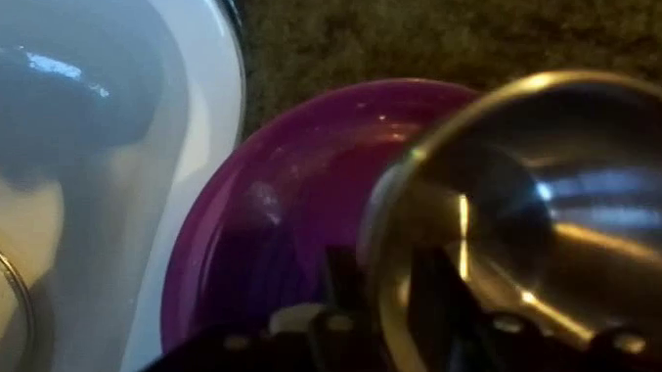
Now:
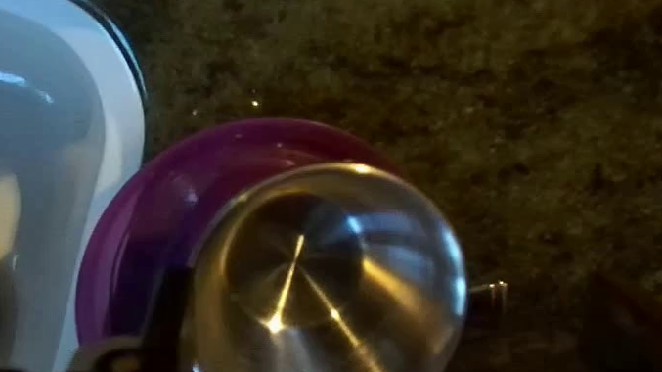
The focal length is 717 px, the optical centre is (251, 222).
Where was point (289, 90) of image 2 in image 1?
[420, 53]
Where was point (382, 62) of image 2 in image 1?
[529, 22]
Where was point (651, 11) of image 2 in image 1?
out of view
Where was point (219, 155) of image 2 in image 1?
[339, 126]
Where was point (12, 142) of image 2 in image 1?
[56, 145]
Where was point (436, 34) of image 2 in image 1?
out of view
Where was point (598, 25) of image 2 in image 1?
out of view
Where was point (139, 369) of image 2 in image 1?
on the gripper
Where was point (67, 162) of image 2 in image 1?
[118, 167]
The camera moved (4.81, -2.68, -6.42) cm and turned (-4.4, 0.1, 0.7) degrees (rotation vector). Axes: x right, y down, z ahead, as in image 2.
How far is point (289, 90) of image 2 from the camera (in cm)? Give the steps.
Match in image 1: (420, 53)
Lens distortion: small
Without the rotation = (420, 53) rotated by (4.4, -0.1, -0.7) degrees = (420, -8)
Parallax in x = 420 - 289 = 131 px
Pixels from centre = 420 - 251 = 169 px
Depth = (focal length × move right - pixels from centre × move ahead) / parallax = (717 × 4.81 - 169 × (-6.42)) / 131 = (3448.77 - (-1084.98)) / 131 = 4533.75 / 131 = 34.6 cm
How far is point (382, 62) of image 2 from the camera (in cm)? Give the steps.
Match in image 1: (529, 22)
Lens distortion: small
Without the rotation = (529, 22) rotated by (4.4, -0.1, -0.7) degrees = (532, -42)
Parallax in x = 532 - 382 = 150 px
Pixels from centre = 532 - 251 = 281 px
Depth = (focal length × move right - pixels from centre × move ahead) / parallax = (717 × 4.81 - 281 × (-6.42)) / 150 = (3448.77 - (-1804.02)) / 150 = 5252.79 / 150 = 35.0 cm
